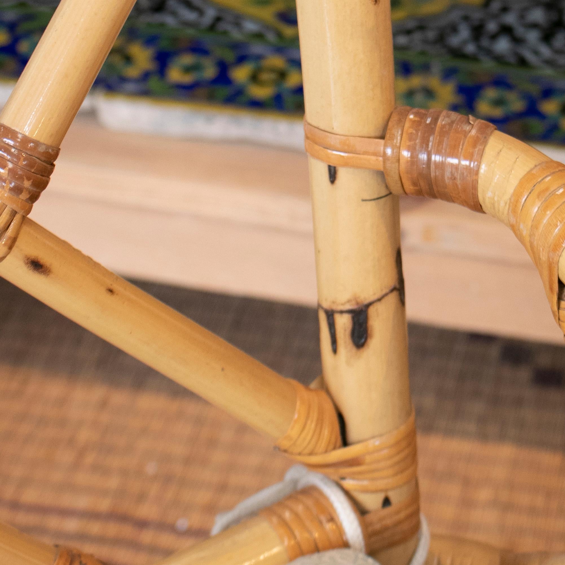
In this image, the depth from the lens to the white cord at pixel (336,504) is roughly 28.7 inches.
